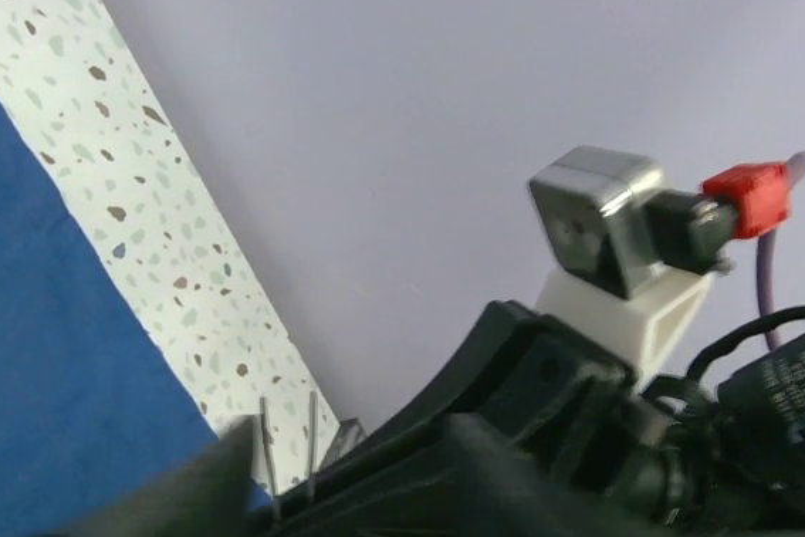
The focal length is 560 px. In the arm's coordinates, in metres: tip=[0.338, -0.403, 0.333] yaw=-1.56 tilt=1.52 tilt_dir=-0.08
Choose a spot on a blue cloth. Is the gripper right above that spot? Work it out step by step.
Blue cloth: at (57, 409)
Where the gripper would land: left of the picture
Error right in the picture ≈ 0.078 m
Error up in the picture ≈ 0.119 m
Picture right, in the arm's axes = (cos(yaw), sin(yaw)) = (cos(-1.56), sin(-1.56)) = (0.011, -1.000)
Picture up, in the arm's axes = (-sin(yaw), cos(yaw)) = (1.000, 0.011)
Move = error right × picture right + error up × picture up = 0.078 × (0.011, -1.000) + 0.119 × (1.000, 0.011) = (0.120, -0.077) m
Target = tip + move = (0.338, -0.403) + (0.120, -0.077) = (0.458, -0.480) m
Distance to move = √(0.120² + (-0.077)²) = 0.143 m
Lined up (within 0.02 m)? 0.143 ≥ 0.02, so no
